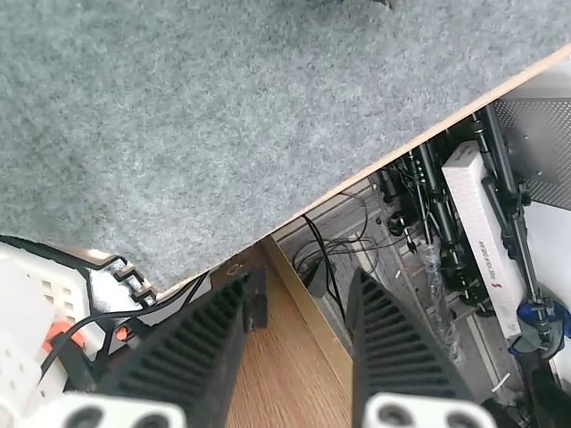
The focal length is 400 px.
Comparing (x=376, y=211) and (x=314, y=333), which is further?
(x=376, y=211)

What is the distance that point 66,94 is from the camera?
210 millimetres

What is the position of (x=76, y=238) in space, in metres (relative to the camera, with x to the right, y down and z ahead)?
(-0.125, 0.014, 0.232)

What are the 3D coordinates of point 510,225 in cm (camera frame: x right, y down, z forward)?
(62.8, 3.1, 117.3)

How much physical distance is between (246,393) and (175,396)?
274mm

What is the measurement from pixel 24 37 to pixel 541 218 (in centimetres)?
127.2

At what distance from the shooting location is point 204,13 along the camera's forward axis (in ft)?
0.720

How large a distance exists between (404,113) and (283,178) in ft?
0.312

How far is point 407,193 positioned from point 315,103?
1.056 m

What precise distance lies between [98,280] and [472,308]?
5.026ft

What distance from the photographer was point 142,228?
0.242 meters

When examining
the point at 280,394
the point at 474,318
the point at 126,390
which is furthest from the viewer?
the point at 474,318

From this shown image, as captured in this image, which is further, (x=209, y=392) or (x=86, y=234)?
(x=86, y=234)

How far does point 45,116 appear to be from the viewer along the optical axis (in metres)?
0.210

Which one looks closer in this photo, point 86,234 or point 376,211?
point 86,234

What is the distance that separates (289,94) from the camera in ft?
0.807

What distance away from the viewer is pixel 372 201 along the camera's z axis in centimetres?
126.9

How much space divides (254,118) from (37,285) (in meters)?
0.151

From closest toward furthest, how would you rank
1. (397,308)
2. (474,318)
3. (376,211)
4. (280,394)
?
(397,308) < (280,394) < (376,211) < (474,318)

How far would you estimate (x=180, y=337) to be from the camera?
94 mm

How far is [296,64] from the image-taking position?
0.242m

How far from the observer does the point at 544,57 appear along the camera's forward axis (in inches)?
11.52

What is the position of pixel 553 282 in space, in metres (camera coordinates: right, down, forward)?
(0.819, 0.214, 1.274)
